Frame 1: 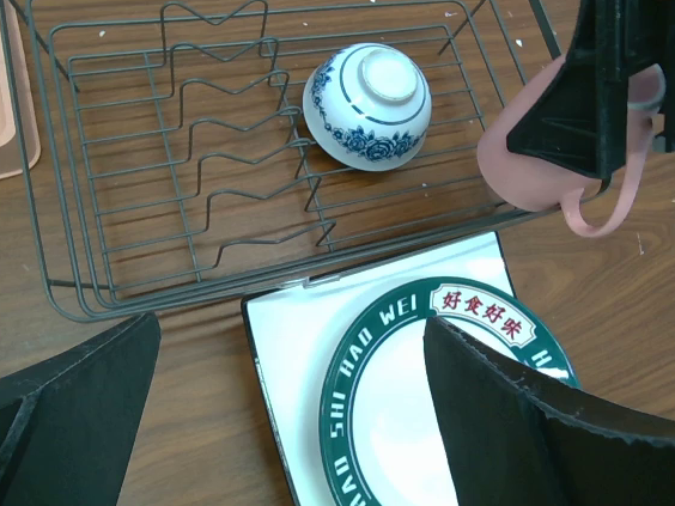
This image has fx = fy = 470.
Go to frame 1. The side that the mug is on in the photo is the right.
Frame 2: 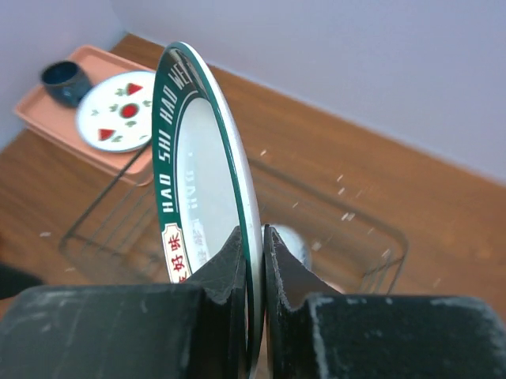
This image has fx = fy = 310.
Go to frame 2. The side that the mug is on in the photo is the left.
